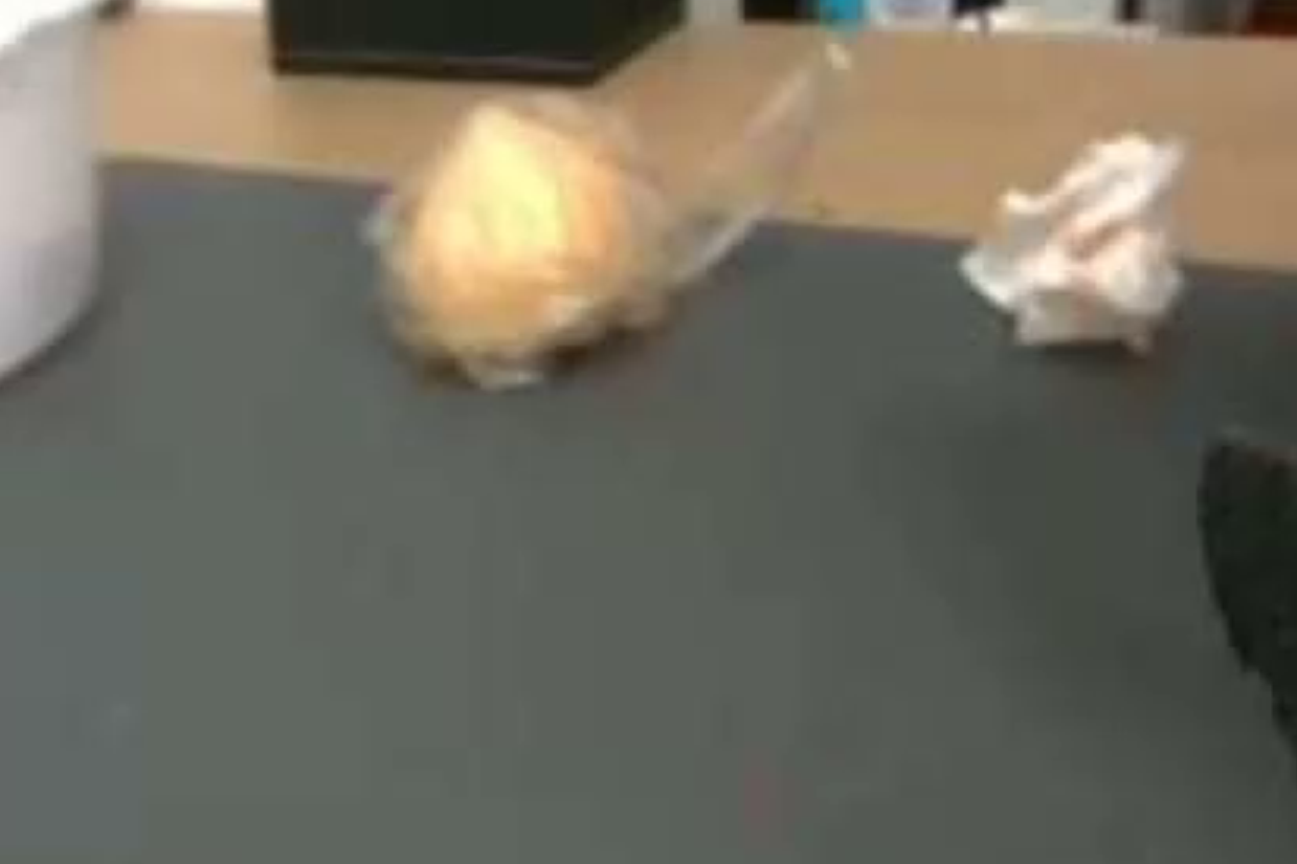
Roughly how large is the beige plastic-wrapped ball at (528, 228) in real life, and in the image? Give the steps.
Physical size ≈ 8.5 cm
Opposite edges: (391, 296), (645, 172)
Apparent size = √((645 − 391)² + (296 − 172)²) = 283 px
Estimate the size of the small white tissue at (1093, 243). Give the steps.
Physical size ≈ 5.8 cm
Opposite edges: (978, 243), (1169, 243)
Apparent size = 1169 − 978 = 191 px
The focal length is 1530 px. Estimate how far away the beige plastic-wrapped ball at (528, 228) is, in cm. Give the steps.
Depth = focal length × physical size / apparent size = 1530 × 8.5 / 283 = 46.0 cm
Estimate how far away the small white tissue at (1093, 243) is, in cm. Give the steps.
Depth = focal length × physical size / apparent size = 1530 × 5.8 / 191 = 46.5 cm
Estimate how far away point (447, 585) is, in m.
0.388
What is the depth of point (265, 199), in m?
0.664
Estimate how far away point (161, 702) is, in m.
0.364
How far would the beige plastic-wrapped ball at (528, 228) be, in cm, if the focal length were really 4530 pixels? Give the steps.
Depth = focal length × physical size / apparent size = 4530 × 8.5 / 283 = 136.1 cm
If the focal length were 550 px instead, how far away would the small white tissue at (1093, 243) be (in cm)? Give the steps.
Depth = focal length × physical size / apparent size = 550 × 5.8 / 191 = 16.7 cm
